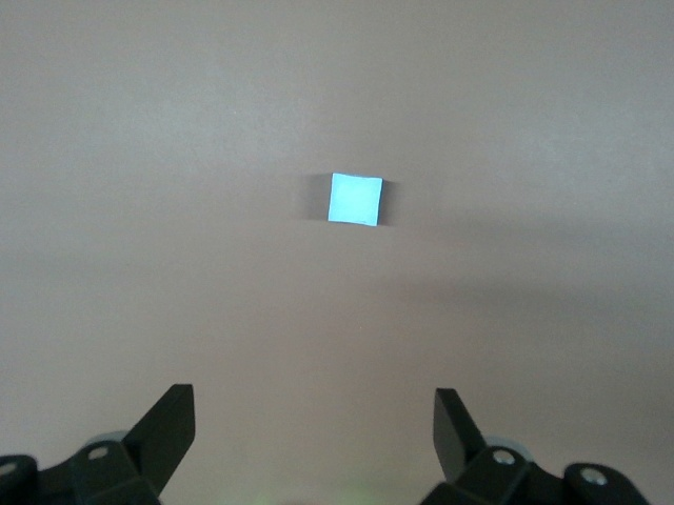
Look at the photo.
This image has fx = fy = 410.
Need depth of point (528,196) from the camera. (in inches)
21.8
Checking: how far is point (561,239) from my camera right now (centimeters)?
56.2
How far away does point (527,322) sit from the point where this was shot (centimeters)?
58.6
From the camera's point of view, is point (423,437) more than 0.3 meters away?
yes
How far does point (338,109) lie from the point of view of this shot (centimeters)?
54.2
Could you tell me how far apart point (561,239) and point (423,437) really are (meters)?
0.357
